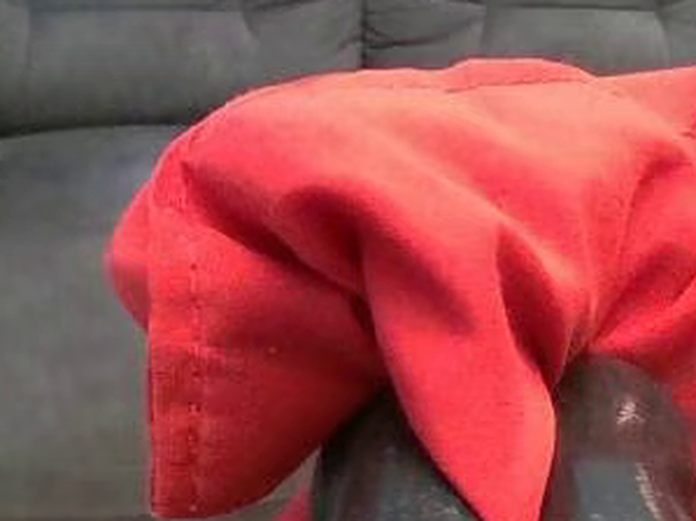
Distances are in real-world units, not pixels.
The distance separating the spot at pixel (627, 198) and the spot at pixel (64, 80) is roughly 986 millimetres.
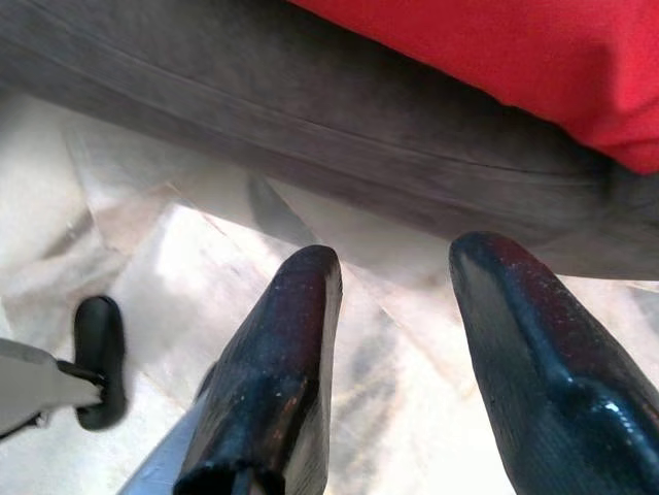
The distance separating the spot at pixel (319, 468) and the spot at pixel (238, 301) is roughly 568 millimetres.
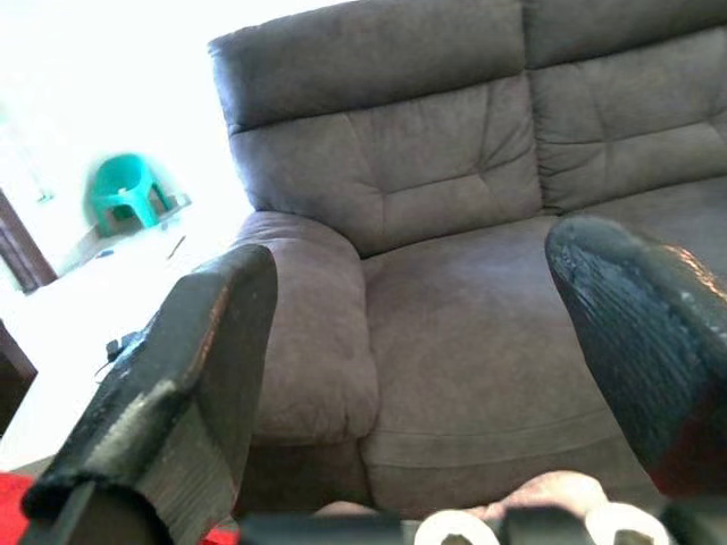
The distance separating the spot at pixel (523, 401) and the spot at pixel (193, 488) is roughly 599 millimetres.
